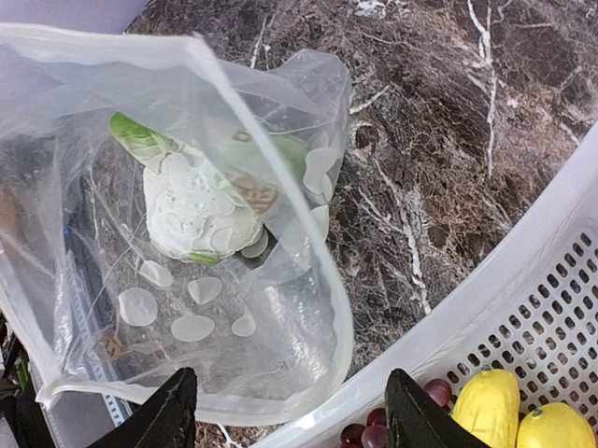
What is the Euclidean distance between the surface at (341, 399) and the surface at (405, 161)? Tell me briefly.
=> I'd say 6.7 in.
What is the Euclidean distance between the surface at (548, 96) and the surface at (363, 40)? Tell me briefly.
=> I'd say 6.5 in.
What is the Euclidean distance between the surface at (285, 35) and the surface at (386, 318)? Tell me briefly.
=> I'd say 11.1 in.
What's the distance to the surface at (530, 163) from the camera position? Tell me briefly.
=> The camera is 7.1 in from the surface at (530, 163).
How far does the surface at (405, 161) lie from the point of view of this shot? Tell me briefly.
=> The surface at (405, 161) sits about 8.8 in away.
